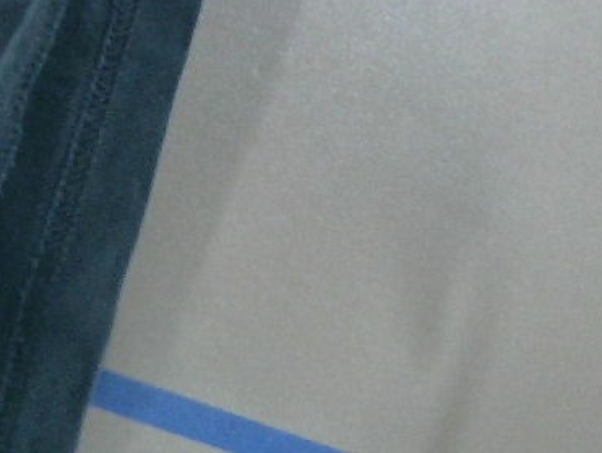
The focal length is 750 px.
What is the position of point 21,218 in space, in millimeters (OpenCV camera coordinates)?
(-65, -2, 173)

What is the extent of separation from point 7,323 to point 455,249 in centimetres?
11.6

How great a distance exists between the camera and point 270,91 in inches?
7.59

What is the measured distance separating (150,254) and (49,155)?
0.115 ft

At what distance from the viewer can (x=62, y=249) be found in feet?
0.576

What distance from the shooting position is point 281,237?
197 millimetres

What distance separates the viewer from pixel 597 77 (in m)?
0.214

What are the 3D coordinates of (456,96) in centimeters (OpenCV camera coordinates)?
(4.3, -3.6, 20.5)

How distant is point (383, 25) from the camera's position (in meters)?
0.198

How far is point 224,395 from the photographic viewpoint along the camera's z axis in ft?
0.646

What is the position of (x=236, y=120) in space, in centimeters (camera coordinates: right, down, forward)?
(-1.7, -2.7, 19.2)

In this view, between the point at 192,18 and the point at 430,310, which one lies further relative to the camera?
the point at 430,310

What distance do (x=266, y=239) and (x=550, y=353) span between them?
8.8 cm

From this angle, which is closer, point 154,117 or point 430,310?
point 154,117

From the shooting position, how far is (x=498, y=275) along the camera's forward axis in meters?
0.212

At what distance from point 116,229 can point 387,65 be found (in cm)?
8.3

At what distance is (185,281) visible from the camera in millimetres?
192

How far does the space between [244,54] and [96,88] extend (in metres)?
0.039

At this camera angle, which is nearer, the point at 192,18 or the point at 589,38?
the point at 192,18

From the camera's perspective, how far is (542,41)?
209 mm

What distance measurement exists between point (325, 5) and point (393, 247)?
67mm
